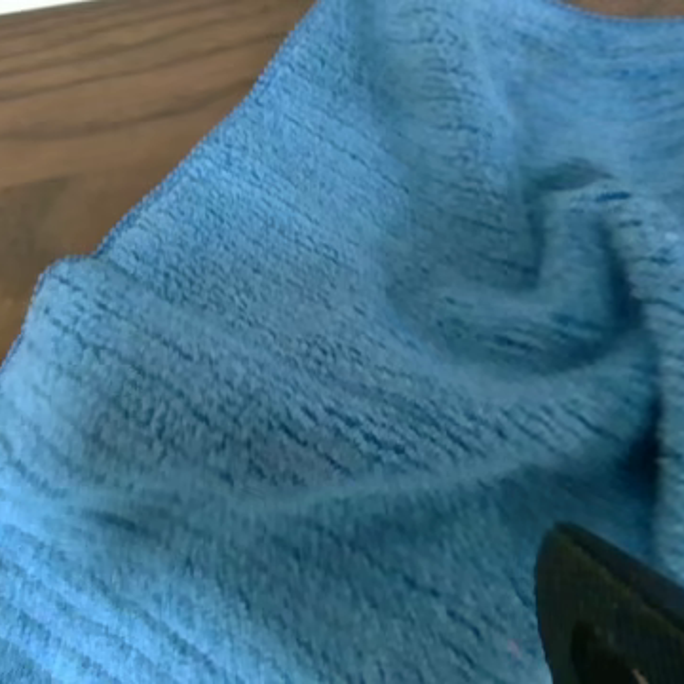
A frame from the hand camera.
In this image, the depth of the cloth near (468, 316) is roughly 14.4 centimetres.
I need to move sideways to line up with the cloth, and the move is 4.9 centimetres right.
To bring the jaws onto the cloth vertically in the wrist view, the gripper should travel 1.6 centimetres up.
